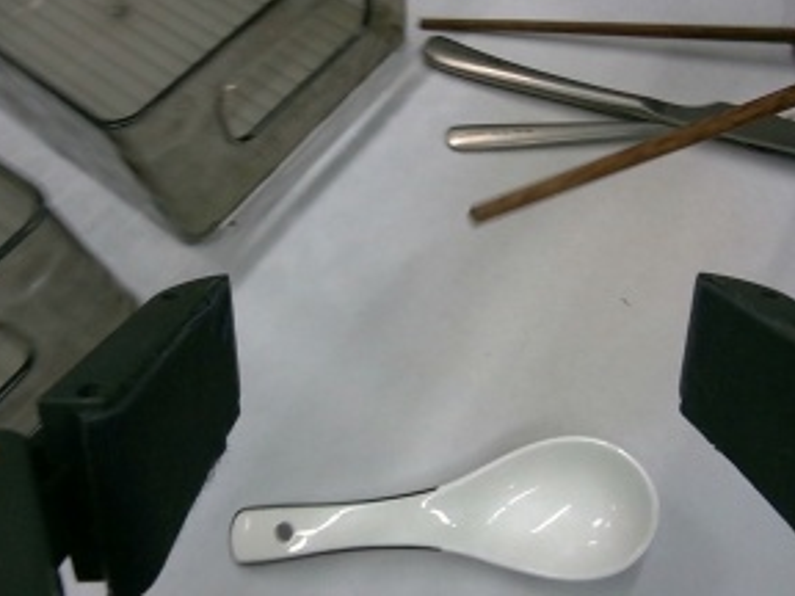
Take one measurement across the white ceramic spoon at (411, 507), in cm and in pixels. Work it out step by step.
Real size ≈ 13.1 cm
Edges: (247, 507), (658, 507)
Apparent size = 658 − 247 = 411 px
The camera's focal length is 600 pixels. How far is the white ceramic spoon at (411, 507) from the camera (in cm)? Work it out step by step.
Depth = focal length × real size ÷ apparent size = 600 × 13.1 ÷ 411 = 19.1 cm
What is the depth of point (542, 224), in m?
0.251
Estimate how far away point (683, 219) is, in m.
0.253
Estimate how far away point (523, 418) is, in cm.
21.6
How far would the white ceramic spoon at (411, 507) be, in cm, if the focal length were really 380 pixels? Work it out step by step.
Depth = focal length × real size ÷ apparent size = 380 × 13.1 ÷ 411 = 12.1 cm
